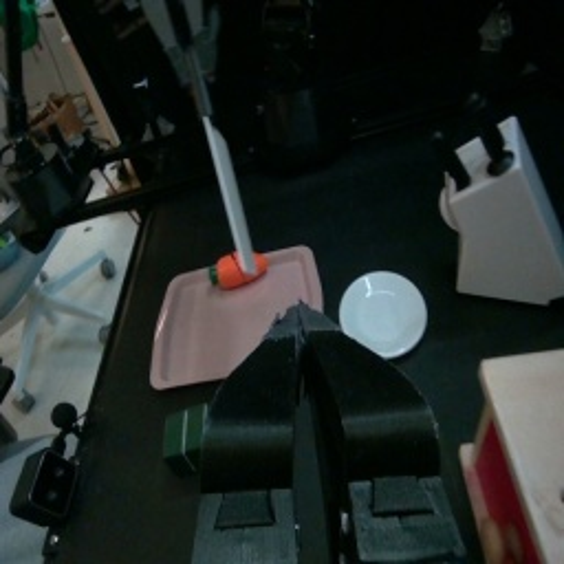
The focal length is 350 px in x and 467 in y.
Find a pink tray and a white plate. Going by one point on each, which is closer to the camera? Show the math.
Pink tray: pixel (203, 331), depth ~ 47.7 cm
White plate: pixel (384, 311), depth ~ 42.2 cm
Depths: 42.2 < 47.7
Answer: white plate
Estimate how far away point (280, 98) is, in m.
0.623
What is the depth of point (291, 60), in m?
0.617
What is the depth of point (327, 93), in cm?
63.9
